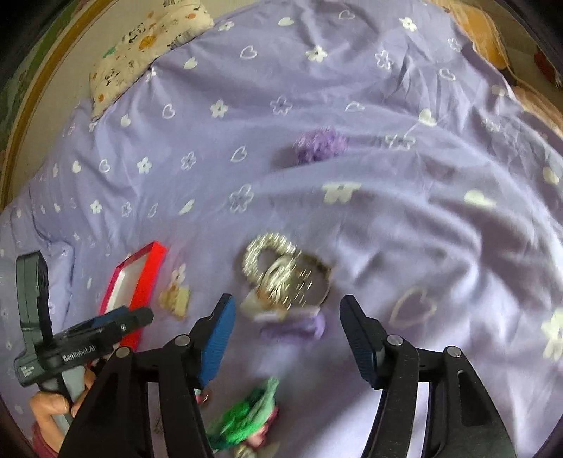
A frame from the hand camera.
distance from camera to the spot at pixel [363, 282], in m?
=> Around 0.164 m
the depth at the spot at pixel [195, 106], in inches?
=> Around 15.9 in
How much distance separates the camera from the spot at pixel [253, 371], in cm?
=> Around 15.3 cm
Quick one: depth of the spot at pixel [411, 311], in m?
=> Around 0.126 m
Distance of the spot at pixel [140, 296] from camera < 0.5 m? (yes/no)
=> Yes
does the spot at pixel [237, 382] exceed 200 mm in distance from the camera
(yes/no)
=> No
